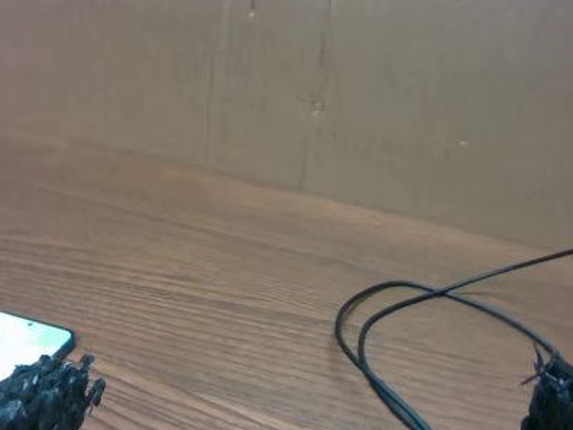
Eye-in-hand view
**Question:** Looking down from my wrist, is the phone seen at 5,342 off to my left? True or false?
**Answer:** True.

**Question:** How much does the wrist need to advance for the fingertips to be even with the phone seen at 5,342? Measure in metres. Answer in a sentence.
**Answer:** Looking down the gripper's axis, the fingertips are behind the phone seen at 5,342 by 0.186 m.

